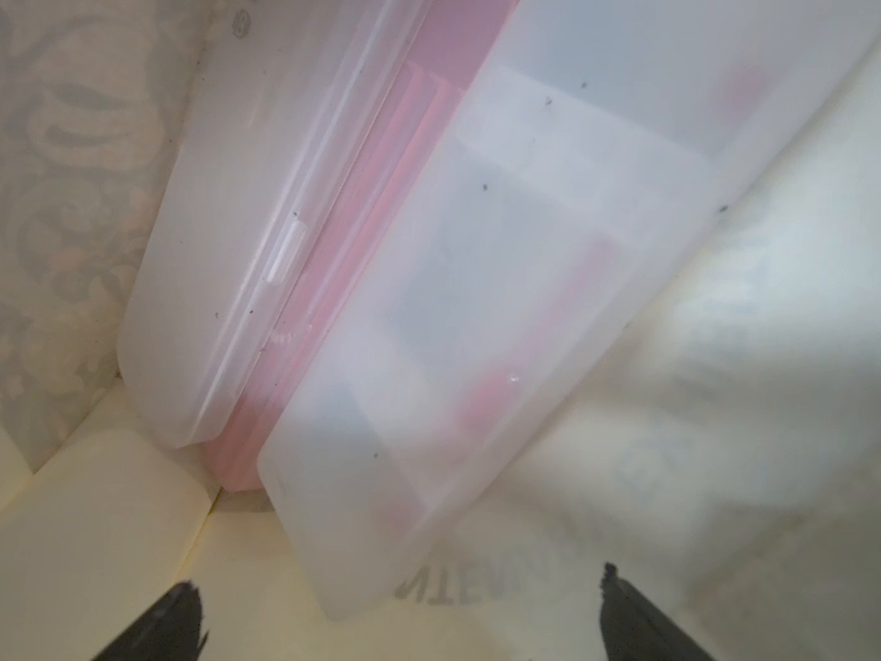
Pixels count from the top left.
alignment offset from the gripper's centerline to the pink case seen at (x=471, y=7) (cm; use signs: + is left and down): -2, -12
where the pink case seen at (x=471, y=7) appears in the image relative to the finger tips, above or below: above
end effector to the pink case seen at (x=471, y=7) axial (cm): 10
